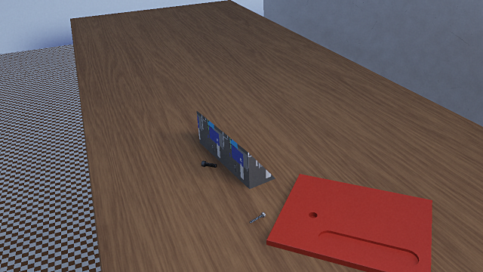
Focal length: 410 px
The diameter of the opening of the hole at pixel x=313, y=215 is 1.1cm.
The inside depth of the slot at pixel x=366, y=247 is 0.4cm.
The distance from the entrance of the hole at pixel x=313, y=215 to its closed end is 0.7cm.
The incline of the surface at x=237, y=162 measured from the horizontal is 90 deg.
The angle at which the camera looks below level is 30 deg.
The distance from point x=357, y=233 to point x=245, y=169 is 17.2cm.
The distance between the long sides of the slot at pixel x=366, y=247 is 2.5cm.
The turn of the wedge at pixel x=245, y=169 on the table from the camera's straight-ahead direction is 30 deg.
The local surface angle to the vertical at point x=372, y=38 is 0 deg.
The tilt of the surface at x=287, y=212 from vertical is 90 deg.
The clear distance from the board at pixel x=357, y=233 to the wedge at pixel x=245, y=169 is 3.2cm.
